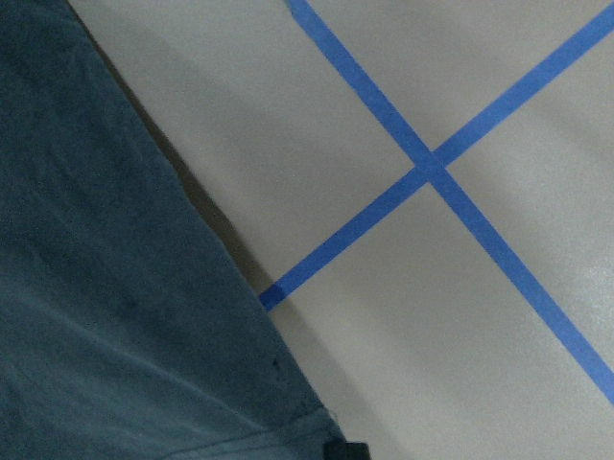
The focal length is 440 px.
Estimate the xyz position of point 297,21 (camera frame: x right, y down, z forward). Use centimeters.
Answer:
(-0.5, -10.4, 22.2)

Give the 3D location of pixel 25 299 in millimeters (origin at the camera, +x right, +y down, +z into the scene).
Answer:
(-143, 36, 224)

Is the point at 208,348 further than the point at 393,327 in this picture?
No

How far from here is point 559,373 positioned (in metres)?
0.226

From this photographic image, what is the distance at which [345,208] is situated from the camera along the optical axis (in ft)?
0.754

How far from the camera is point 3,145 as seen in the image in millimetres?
223

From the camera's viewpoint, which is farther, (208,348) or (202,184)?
(202,184)

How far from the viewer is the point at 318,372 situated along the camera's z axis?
9.58 inches

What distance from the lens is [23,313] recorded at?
0.226 metres

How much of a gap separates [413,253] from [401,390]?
0.075 metres

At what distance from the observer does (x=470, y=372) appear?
0.232 m

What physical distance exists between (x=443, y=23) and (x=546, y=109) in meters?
0.064

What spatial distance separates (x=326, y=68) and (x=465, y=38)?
6.8 cm

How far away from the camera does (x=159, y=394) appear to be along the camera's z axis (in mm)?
215

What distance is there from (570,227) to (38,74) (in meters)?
0.277

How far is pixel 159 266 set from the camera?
0.220m

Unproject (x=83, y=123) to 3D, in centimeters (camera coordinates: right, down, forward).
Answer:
(-11.5, -5.4, 22.6)

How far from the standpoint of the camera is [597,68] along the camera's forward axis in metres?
0.207

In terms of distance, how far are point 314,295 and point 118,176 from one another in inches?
4.64

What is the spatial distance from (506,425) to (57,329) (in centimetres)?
23.8
